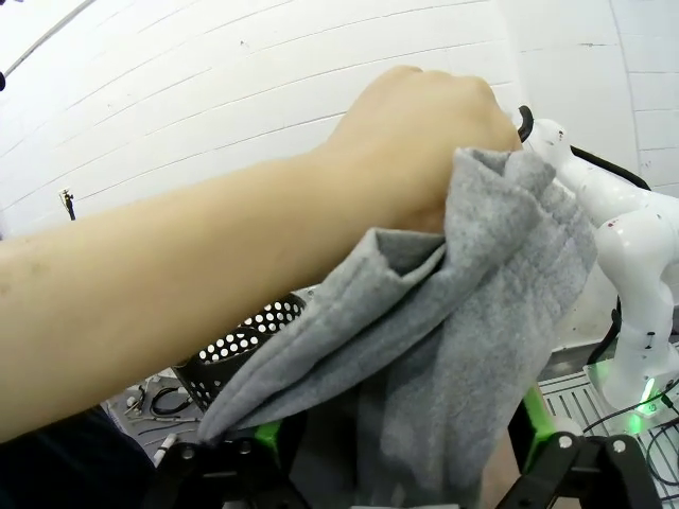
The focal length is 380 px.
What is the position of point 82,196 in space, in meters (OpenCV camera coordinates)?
(-1.456, -0.355, 1.821)

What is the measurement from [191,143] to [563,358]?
2113mm

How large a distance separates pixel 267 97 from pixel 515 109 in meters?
1.061

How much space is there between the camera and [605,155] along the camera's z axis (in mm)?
1377

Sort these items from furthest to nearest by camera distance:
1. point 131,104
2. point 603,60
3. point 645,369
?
1. point 131,104
2. point 603,60
3. point 645,369

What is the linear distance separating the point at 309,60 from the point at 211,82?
1.500 feet

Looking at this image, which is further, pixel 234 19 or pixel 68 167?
pixel 68 167

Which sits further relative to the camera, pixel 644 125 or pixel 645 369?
pixel 644 125

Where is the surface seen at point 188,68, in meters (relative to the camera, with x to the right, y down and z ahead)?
(-0.694, -0.882, 1.528)

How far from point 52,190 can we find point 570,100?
2.772 metres

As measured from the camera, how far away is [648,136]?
1298 mm

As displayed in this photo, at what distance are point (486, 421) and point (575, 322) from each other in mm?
1954

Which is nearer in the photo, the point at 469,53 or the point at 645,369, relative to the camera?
the point at 645,369

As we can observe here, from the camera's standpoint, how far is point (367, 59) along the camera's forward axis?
4.733 ft

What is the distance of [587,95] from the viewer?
130.4 cm

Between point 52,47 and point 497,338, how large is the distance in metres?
2.522

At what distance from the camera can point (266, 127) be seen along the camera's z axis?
5.217 ft

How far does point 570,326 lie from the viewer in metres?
1.666

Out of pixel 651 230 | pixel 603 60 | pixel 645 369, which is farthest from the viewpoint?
pixel 603 60

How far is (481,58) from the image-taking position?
1.371m

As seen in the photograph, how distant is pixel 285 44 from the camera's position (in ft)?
4.771

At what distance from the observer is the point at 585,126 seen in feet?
4.446

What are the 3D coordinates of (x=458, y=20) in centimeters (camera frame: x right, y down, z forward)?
(50.2, -99.5, 132.9)
